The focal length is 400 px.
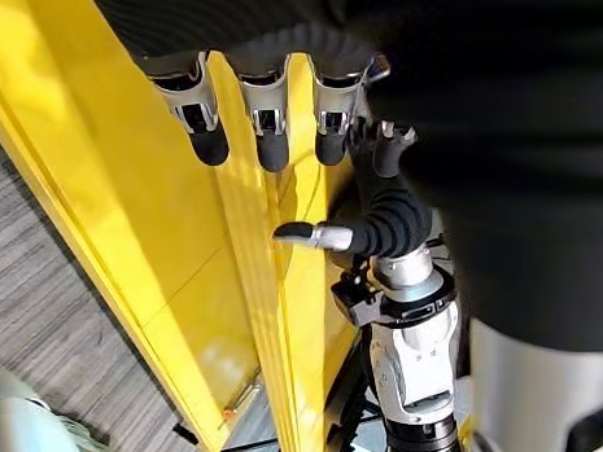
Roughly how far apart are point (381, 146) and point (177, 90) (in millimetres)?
89

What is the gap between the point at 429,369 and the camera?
0.333 metres

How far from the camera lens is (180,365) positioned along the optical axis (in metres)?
1.073

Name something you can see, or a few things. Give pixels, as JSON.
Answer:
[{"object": "yellow shelf", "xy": [129, 176]}]

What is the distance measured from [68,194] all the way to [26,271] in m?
0.289

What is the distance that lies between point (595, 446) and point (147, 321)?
3.047ft

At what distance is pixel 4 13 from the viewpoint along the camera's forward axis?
494mm

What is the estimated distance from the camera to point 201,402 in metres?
1.245

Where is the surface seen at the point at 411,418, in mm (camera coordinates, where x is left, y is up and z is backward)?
(-97, -170, -350)

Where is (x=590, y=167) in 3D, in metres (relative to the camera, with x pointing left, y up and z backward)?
(-0.034, 0.007, -0.049)

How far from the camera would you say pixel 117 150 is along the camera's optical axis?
0.693 m

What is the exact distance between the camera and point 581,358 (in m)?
0.063

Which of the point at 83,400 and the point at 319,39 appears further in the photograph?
the point at 83,400

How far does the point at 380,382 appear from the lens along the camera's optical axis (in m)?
0.349

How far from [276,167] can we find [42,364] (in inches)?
38.26

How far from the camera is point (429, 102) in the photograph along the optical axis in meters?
0.057

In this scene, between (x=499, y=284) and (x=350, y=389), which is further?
(x=350, y=389)

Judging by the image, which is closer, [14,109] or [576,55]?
[576,55]
